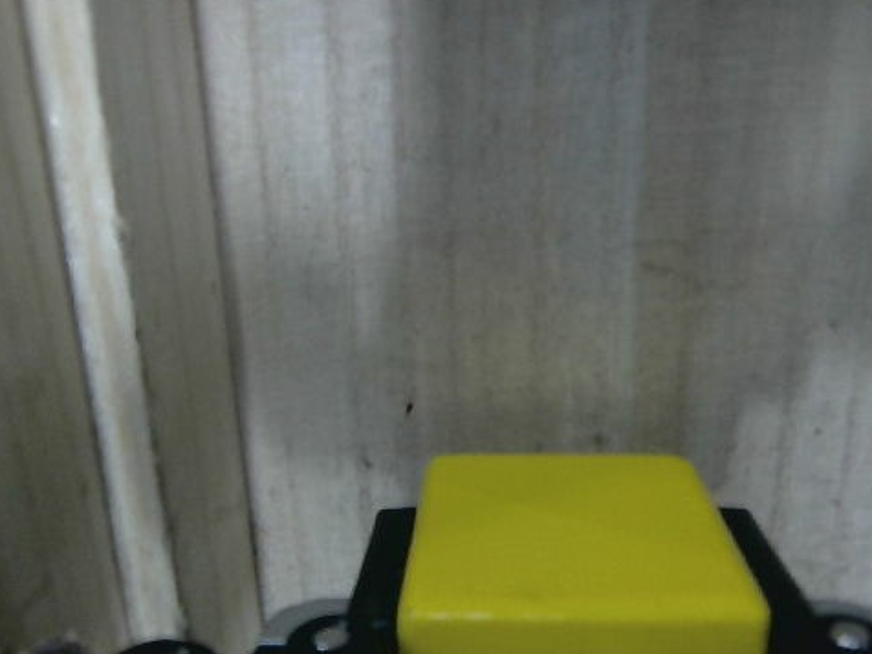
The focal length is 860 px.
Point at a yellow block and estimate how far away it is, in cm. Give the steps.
Position in the image: (581, 587)
Edges: (403, 588), (757, 588)
Span in pixels = 757 - 403 = 354 px
True span ~ 4.9 cm
Distance = focal length * true span / span in pixels = 860 * 4.9 / 354 = 11.9 cm
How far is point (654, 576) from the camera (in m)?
0.12
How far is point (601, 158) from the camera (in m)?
0.15
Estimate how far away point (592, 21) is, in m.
0.14
